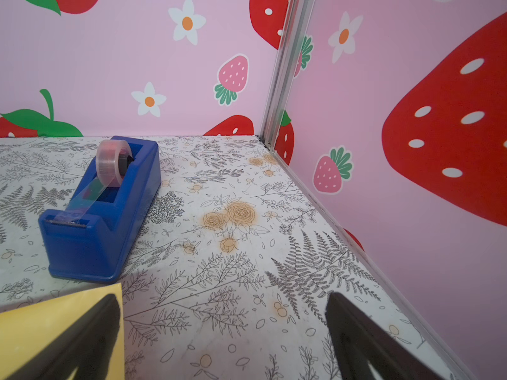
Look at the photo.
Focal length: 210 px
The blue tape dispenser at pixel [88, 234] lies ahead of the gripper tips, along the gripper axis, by seventy-two millimetres.
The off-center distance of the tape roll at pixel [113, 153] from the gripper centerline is one hundred fourteen millimetres to the left.
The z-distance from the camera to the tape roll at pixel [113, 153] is two hundred nineteen millimetres.
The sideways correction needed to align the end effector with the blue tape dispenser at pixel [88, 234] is one hundred eight millimetres to the left.
